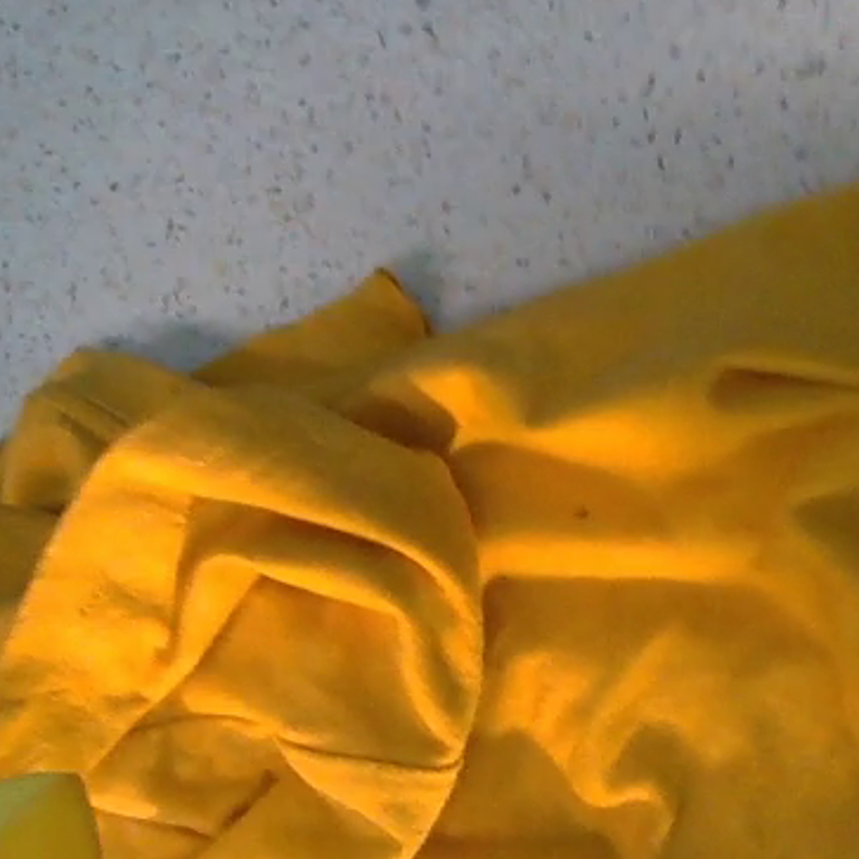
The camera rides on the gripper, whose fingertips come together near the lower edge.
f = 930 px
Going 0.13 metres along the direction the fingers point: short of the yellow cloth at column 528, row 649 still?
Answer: nope
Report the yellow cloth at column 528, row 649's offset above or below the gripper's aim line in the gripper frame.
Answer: 0.050 metres down
